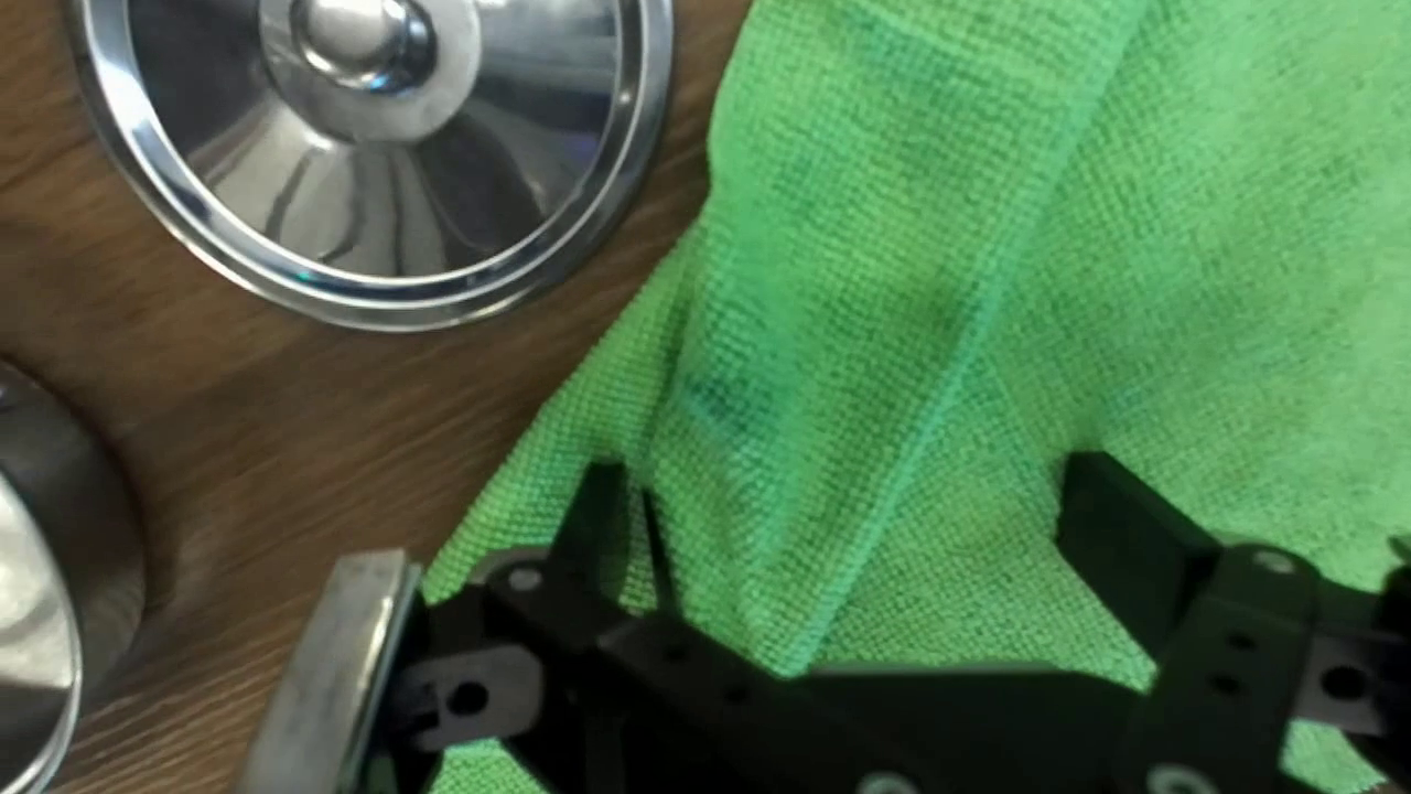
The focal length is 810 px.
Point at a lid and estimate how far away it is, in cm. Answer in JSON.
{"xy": [375, 122], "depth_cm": 14.4}
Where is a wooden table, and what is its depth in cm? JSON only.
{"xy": [277, 441], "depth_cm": 16.3}
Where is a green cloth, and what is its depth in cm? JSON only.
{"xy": [1224, 254], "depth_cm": 14.6}
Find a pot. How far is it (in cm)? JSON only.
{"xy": [100, 529], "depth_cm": 15.4}
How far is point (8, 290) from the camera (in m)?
0.153
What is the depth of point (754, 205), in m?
0.139
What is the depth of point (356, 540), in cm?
16.9
